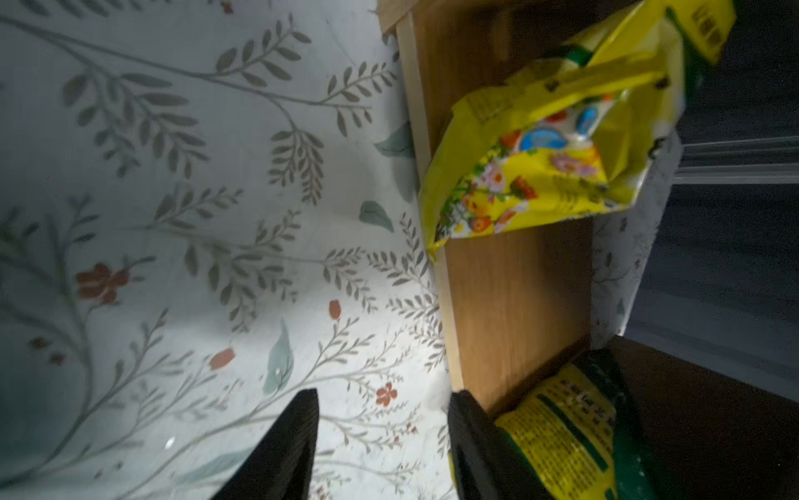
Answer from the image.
[request] Within 2 in, is the end effector aimed at the yellow flowered bag near <531, 174>?
[reply] No
[request] What's the distance between the gripper's fingertips and the yellow-and-green bag near <562, 433> (inches)?
[reply] 5.8 in
[request] Is the yellow flowered bag near <531, 174> beyond where the jaws end up after a 2.8 in advance along their pointing direction?
[reply] No
